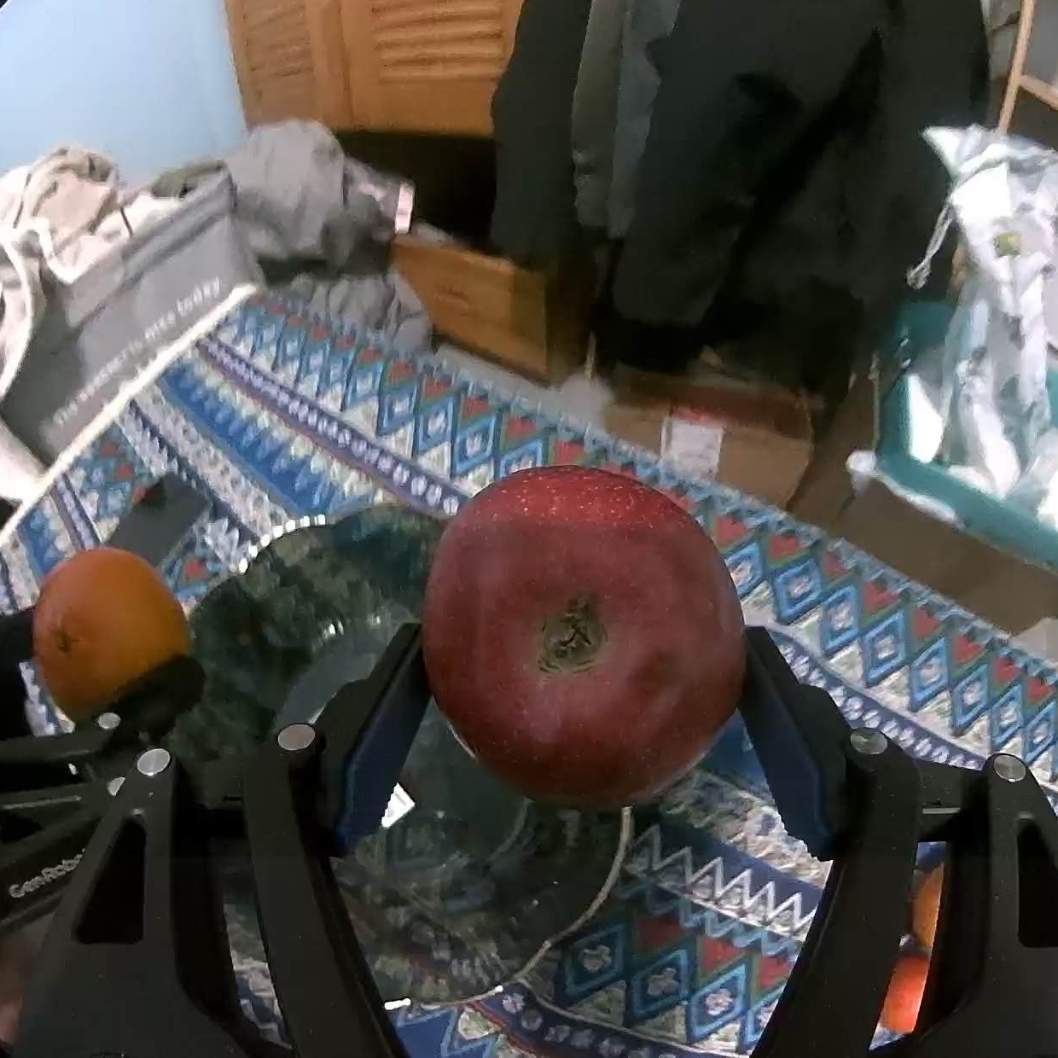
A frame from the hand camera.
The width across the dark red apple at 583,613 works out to 61 mm.
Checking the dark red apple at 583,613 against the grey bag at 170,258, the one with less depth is the dark red apple.
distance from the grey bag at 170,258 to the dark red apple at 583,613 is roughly 555 mm
